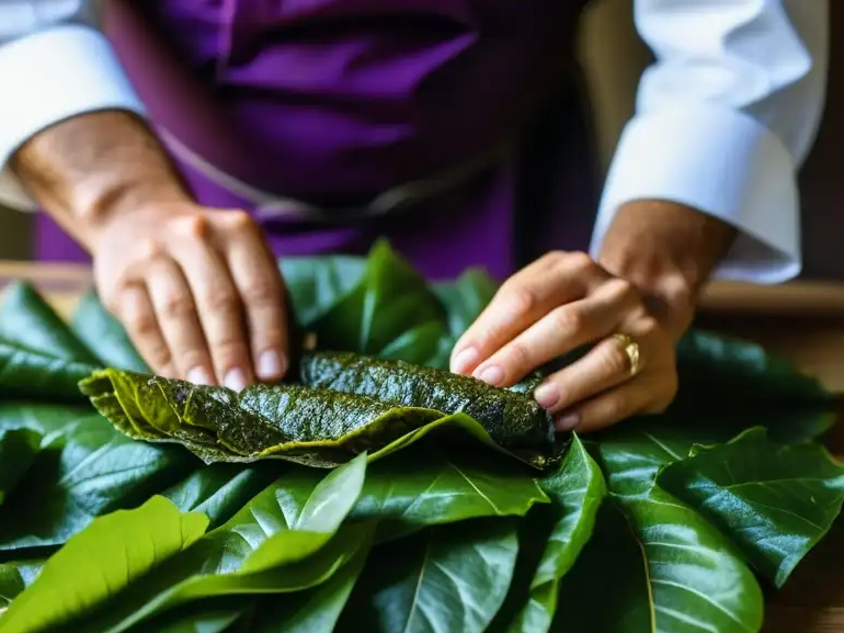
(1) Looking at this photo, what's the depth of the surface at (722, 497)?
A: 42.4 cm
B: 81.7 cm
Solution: B
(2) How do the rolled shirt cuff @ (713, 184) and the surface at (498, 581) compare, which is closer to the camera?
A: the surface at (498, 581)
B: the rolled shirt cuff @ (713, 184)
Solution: A
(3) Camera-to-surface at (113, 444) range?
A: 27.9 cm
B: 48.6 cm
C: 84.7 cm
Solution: C
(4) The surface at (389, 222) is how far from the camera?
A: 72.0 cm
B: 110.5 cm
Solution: B
